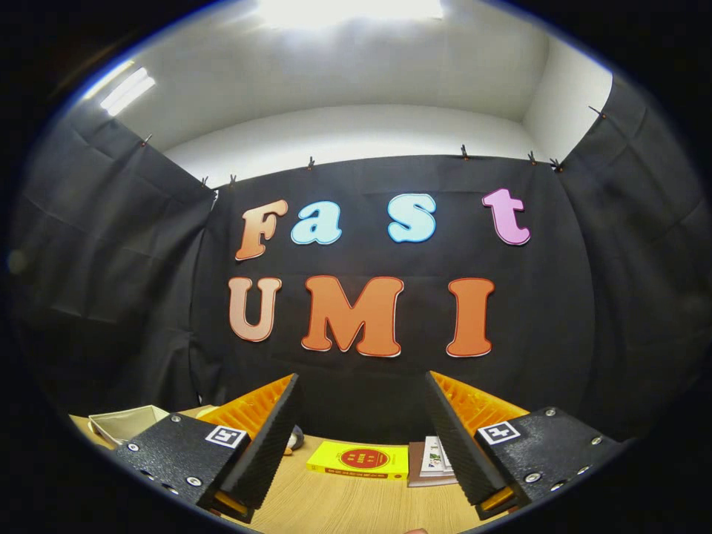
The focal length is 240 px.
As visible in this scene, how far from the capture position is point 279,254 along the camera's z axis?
1.042m

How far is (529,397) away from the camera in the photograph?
23.17 inches

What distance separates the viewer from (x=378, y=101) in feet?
6.395

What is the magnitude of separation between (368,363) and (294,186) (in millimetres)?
1008

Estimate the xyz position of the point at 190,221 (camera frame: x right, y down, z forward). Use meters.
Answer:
(-0.972, -0.319, 1.174)

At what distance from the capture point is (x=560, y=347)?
0.620 m

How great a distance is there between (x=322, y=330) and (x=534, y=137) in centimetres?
277.9

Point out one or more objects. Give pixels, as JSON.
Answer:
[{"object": "pale box", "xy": [124, 423]}, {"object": "wooden table", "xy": [340, 505]}, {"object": "yellow book", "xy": [360, 460]}]

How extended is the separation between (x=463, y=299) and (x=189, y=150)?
3.544 metres

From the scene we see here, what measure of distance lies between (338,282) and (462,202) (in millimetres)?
630

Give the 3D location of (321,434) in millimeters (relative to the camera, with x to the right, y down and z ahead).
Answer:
(-138, 734, 715)

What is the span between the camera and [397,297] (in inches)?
32.81

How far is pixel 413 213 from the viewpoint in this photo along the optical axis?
3.086 feet

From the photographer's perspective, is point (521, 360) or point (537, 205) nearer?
point (521, 360)

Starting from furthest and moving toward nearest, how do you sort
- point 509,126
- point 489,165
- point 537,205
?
point 509,126
point 489,165
point 537,205

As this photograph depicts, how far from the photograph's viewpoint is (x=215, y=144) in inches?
84.55

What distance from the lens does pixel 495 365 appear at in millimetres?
675

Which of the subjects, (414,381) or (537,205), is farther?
(537,205)
